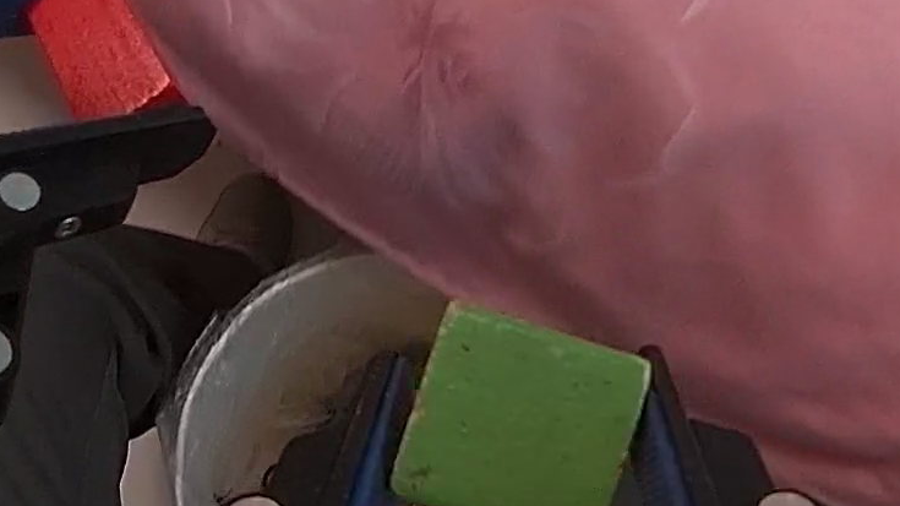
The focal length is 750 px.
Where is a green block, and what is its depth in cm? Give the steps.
Position in the image: (521, 420)
Endpoints: (418, 395), (624, 461)
Apparent span = sqrt((624 - 418)^2 + (461 - 395)^2) = 216 px
Real span: about 2.9 cm
Distance from the camera = focal length * real span / apparent span = 750 * 2.9 / 216 = 10.1 cm
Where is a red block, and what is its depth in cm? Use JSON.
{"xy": [98, 50], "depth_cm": 12.4}
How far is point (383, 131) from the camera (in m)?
0.238
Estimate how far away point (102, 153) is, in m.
0.114
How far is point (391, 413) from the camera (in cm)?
10.2
